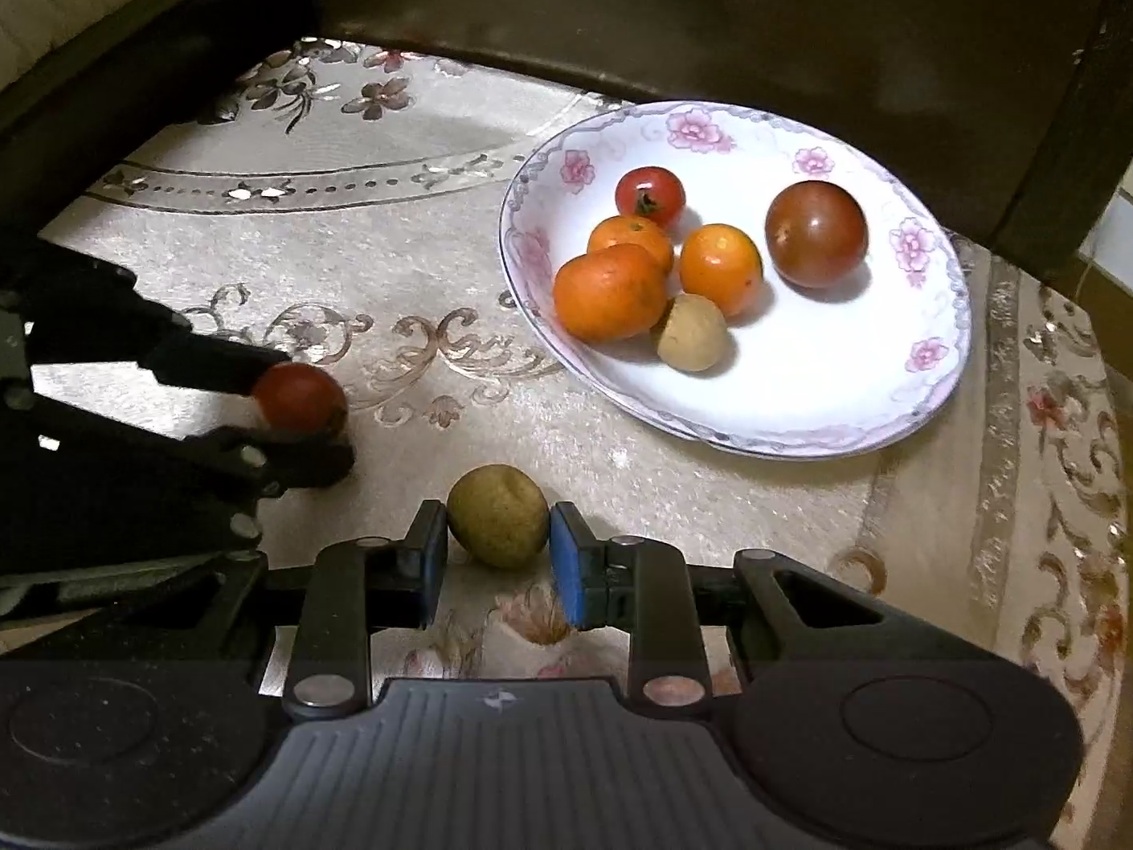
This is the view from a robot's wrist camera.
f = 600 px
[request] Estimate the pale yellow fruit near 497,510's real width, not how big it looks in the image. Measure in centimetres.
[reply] 2.5 cm.
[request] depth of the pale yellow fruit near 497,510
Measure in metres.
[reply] 0.134 m.
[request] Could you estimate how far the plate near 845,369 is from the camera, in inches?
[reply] 7.3 in.
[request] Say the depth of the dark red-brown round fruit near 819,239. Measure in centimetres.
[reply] 18.8 cm.
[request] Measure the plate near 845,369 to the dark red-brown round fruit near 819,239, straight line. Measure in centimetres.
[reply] 4.7 cm.
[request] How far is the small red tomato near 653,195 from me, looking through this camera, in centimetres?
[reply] 21.1 cm.
